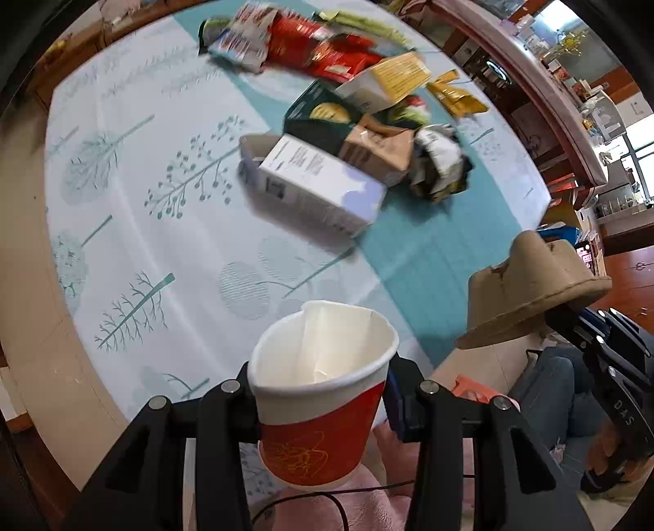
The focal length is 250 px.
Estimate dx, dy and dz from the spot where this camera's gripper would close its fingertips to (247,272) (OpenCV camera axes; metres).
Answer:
(-0.055, -0.038, 0.041)

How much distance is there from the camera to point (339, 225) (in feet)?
0.596

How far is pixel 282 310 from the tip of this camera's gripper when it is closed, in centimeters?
5.4

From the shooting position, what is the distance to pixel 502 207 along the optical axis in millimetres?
249

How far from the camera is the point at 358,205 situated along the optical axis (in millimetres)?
161

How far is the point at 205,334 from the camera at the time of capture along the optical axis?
159mm

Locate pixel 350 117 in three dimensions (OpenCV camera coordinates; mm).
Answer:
(20, -132, 178)

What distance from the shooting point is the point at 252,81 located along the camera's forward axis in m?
0.192

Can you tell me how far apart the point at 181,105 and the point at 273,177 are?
0.147 metres

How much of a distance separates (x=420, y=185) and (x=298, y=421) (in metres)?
0.194

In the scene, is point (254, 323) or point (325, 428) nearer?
point (325, 428)

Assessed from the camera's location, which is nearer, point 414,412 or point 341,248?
point 414,412

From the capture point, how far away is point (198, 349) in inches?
6.15

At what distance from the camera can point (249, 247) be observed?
174 mm

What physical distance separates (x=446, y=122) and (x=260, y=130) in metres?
0.227

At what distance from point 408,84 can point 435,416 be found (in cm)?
25.8

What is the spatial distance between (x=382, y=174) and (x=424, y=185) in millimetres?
37

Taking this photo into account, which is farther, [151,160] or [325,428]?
[151,160]

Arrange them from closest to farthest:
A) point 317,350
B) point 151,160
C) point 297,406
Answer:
point 297,406, point 317,350, point 151,160

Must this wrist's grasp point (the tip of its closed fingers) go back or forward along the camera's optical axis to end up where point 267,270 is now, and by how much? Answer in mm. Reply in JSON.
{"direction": "forward", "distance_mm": 45}

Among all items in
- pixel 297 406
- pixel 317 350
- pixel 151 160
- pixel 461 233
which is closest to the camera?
pixel 297 406

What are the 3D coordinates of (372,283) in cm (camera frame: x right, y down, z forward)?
(3.6, 0.5, 19.3)

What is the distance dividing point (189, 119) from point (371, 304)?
23.2 cm

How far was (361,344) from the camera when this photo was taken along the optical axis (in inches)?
3.53

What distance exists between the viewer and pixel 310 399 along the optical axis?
0.068 metres

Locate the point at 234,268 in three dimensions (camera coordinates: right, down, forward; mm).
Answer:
(-64, -5, 170)

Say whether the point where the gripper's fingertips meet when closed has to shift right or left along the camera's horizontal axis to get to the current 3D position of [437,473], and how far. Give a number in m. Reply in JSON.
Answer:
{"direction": "right", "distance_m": 0.026}
